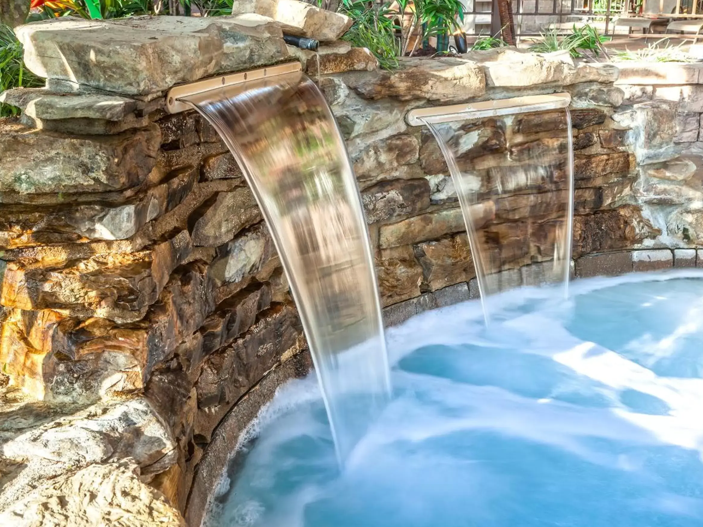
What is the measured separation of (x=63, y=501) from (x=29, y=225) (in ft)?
3.08

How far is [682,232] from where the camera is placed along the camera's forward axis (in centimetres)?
465

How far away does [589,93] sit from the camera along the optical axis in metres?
4.45

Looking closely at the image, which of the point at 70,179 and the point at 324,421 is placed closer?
the point at 70,179

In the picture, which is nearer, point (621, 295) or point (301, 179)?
point (301, 179)

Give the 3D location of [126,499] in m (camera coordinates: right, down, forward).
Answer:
(-0.53, 0.56, 1.78)

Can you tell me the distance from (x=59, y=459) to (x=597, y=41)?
5307mm

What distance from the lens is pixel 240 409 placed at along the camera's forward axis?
306cm

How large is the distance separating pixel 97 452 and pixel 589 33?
5.21 metres

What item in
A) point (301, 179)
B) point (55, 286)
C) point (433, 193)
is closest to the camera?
point (55, 286)

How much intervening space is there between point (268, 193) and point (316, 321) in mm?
569

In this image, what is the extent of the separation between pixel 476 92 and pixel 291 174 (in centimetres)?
148

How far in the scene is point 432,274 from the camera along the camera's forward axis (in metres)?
4.20

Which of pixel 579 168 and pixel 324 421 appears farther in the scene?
pixel 579 168

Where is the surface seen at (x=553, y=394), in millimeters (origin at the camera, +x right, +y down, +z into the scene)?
(927, 601, 3470)

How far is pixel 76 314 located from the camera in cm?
233

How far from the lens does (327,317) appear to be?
3147 millimetres

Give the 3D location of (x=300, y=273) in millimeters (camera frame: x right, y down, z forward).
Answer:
(-199, 40, 2928)

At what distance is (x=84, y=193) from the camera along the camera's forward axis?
2.39 m

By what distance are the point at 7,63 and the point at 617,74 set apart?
11.0 feet

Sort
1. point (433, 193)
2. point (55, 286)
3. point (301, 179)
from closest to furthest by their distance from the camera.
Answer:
1. point (55, 286)
2. point (301, 179)
3. point (433, 193)

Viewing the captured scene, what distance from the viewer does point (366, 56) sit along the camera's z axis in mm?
3747

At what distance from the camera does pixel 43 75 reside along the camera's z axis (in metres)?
2.50
